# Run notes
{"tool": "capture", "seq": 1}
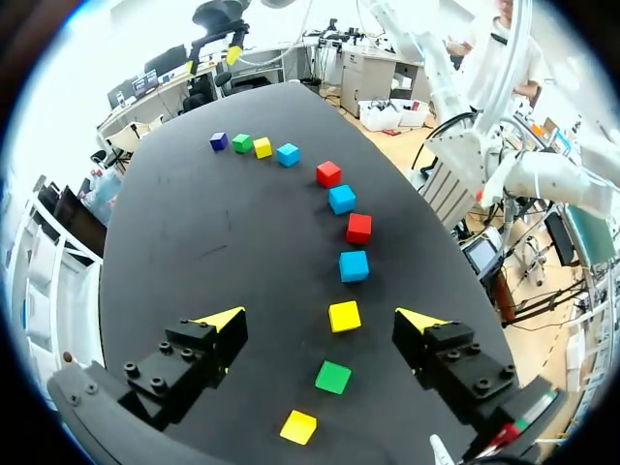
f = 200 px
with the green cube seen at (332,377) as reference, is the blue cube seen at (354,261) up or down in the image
Up.

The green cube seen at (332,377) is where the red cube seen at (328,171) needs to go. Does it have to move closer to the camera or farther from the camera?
Closer.

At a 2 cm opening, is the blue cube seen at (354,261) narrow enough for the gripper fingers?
Nope.

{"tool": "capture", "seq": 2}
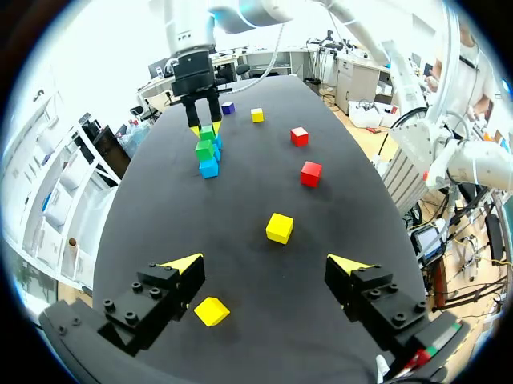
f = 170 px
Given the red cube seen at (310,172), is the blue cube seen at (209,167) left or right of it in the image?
Left.

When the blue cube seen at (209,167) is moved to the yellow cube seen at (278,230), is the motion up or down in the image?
Down.

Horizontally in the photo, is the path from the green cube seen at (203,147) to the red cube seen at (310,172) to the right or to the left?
Right.

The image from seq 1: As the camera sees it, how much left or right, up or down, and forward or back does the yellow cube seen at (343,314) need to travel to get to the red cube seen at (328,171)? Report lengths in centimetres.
1.3 cm to the left, then 19.2 cm up, then 10.9 cm forward.

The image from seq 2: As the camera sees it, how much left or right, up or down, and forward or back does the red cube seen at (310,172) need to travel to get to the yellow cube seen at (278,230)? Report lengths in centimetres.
6.0 cm to the left, then 8.7 cm down, then 5.3 cm back.

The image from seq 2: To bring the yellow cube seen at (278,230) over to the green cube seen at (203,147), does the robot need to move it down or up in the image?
Up.

